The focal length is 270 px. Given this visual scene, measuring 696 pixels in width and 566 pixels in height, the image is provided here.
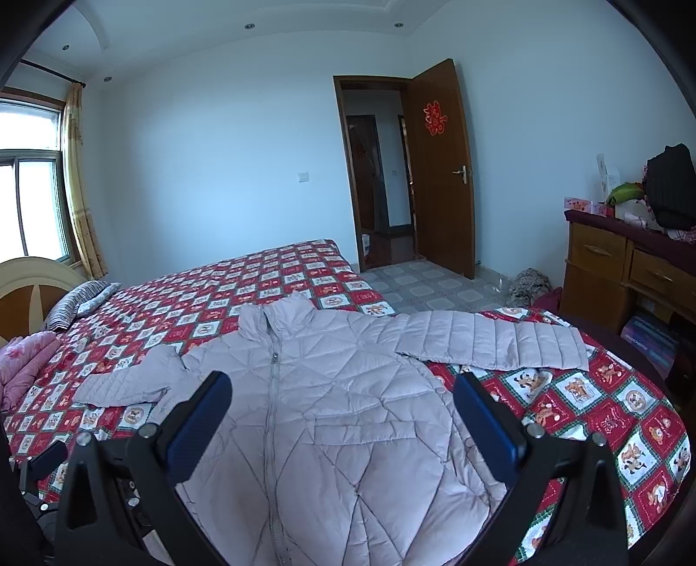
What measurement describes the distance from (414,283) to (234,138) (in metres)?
2.098

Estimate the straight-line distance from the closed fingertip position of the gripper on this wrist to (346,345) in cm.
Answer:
32.9

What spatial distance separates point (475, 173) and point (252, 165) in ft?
6.423

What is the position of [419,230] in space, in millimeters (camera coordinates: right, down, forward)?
(911, -763, 2922)

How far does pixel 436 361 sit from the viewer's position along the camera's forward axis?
345mm

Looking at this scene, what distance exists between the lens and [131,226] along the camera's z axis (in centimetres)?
189.8

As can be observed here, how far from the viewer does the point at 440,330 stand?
0.399m

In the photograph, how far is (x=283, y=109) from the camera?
197.4 cm

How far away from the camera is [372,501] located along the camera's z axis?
186mm

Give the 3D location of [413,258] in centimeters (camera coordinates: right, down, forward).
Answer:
(84.3, -45.3, 302.7)

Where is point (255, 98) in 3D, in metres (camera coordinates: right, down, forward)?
(-0.790, -1.830, 1.860)

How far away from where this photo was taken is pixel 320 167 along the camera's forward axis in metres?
2.282

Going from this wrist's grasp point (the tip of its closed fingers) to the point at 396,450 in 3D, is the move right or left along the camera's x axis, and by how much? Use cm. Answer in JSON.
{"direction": "right", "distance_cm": 5.3}

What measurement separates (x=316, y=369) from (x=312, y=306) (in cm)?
24.6

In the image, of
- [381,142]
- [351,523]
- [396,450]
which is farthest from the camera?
[381,142]

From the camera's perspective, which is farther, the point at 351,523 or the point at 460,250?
the point at 460,250

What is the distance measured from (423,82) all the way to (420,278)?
6.479ft

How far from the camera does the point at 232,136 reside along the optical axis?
1946 mm

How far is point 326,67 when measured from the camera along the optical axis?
1.891 meters

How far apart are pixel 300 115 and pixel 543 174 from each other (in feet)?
6.822

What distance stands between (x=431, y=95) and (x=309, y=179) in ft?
4.775

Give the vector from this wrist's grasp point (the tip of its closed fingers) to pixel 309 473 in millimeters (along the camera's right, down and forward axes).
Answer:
(-33, 142, 99)

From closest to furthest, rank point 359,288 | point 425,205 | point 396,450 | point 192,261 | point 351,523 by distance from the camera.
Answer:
point 351,523 → point 396,450 → point 359,288 → point 192,261 → point 425,205

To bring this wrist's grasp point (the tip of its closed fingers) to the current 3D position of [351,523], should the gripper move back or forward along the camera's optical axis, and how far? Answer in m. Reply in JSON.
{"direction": "forward", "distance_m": 0.045}

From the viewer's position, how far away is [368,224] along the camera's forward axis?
4.201 m

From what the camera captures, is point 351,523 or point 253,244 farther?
point 253,244

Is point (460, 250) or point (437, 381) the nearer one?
point (437, 381)
